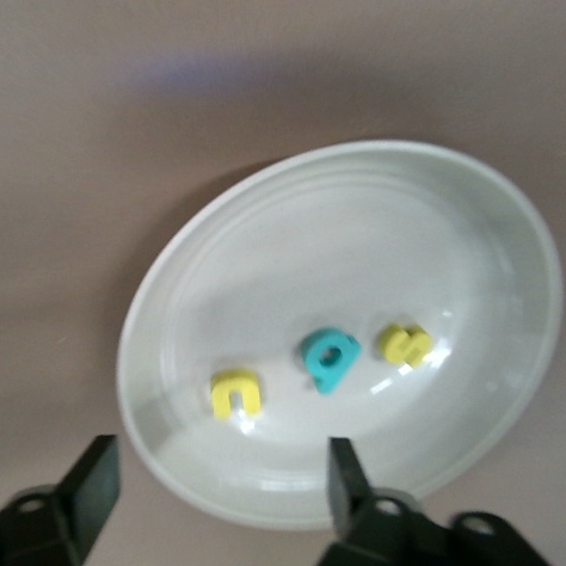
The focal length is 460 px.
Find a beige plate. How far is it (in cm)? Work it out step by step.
Position in the image: (350, 228)
Edges: (120, 407), (558, 259)
Apparent size = √((558 − 120)² + (407 − 259)²) = 462 px
Physical size ≈ 19.5 cm
Depth = focal length × physical size / apparent size = 460 × 19.5 / 462 = 19.4 cm
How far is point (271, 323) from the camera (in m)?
0.21
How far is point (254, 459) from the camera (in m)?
0.24
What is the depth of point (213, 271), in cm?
19.3
